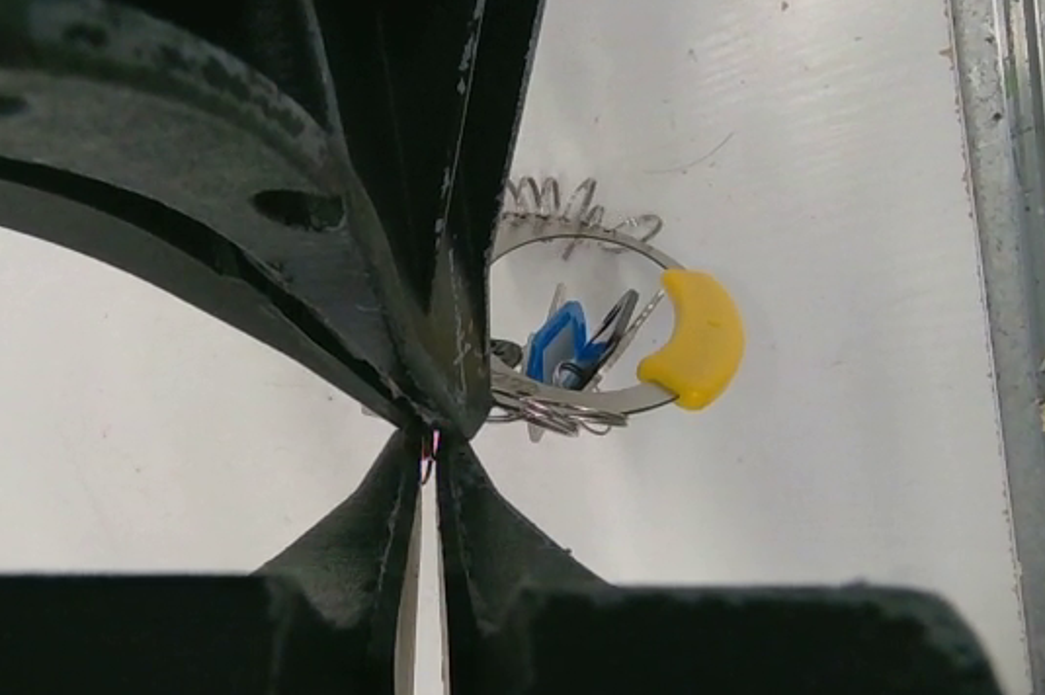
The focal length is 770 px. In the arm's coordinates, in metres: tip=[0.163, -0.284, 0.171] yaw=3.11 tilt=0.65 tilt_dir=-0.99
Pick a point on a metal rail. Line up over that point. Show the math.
Metal rail: at (1001, 266)
Going straight down, the gripper lands at: (606, 265)
Error right in the picture: about 0.121 m
Error up in the picture: about 0.012 m
Picture right, in the arm's axes = (cos(yaw), sin(yaw)) = (cos(3.11), sin(3.11)) = (-1.000, 0.032)
Picture up, in the arm's axes = (-sin(yaw), cos(yaw)) = (-0.032, -1.000)
Move = error right * picture right + error up * picture up = 0.121 * (-1.000, 0.032) + 0.012 * (-0.032, -1.000) = (-0.121, -0.008) m
New position = tip + move = (0.163, -0.284) + (-0.121, -0.008) = (0.042, -0.292) m
Length of the move = sqrt((-0.121)^2 + (-0.008)^2) = 0.121 m
Lined up before the move (within 0.02 m)? 0.121 >= 0.02, so no
